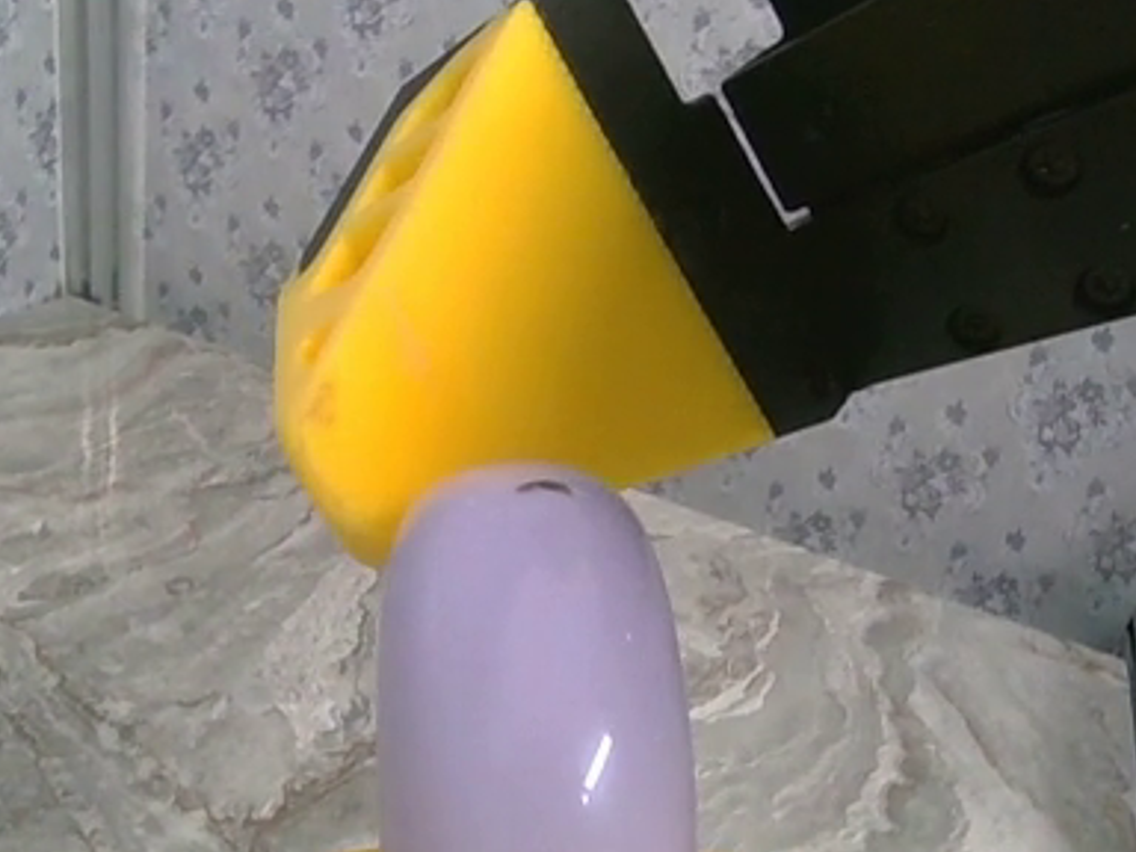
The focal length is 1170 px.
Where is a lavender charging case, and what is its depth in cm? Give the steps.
Position in the image: (536, 770)
Edges: (383, 814), (697, 802)
Span in pixels = √((697 − 383)² + (814 − 802)²) = 314 px
Actual span ≈ 1.9 cm
Distance from the camera = focal length × actual span / span in pixels = 1170 × 1.9 / 314 = 7.1 cm
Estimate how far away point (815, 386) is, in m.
0.148
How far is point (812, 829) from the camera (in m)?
0.472
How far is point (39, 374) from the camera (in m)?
0.693
